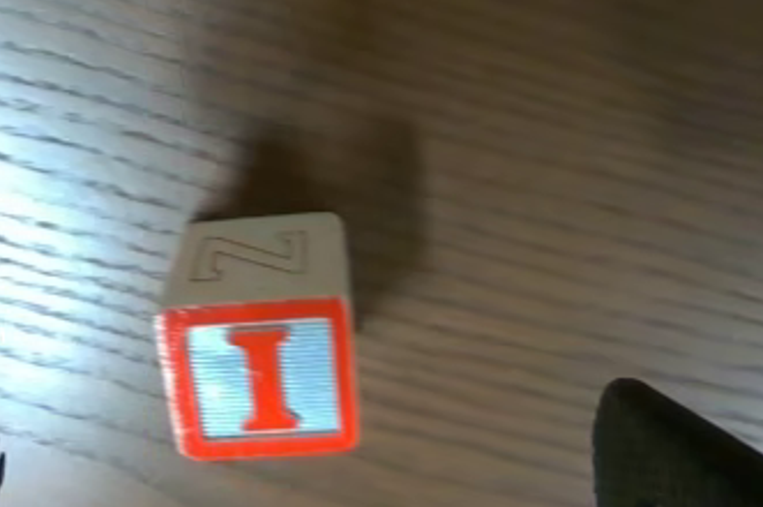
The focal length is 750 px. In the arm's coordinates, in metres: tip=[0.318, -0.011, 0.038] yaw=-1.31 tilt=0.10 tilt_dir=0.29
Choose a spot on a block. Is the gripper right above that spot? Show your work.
Block: at (257, 353)
Spot straight below the gripper: (283, 342)
Gap right in the picture ≈ -0.004 m
Gap up in the picture ≈ -0.002 m
Picture right, in the arm's axes = (cos(yaw), sin(yaw)) = (cos(-1.31), sin(-1.31)) = (0.258, -0.966)
Picture up, in the arm's axes = (-sin(yaw), cos(yaw)) = (0.966, 0.258)
Move = gap right × picture right + gap up × picture up = -0.004 × (0.258, -0.966) + (-0.002) × (0.966, 0.258) = (-0.003, 0.003) m
Target = tip + move = (0.318, -0.011) + (-0.003, 0.003) = (0.315, -0.008) m
Length of the move = √((-0.003)² + 0.003²) = 0.004 m
Lined up (within 0.02 m)? 0.004 < 0.02, so yes
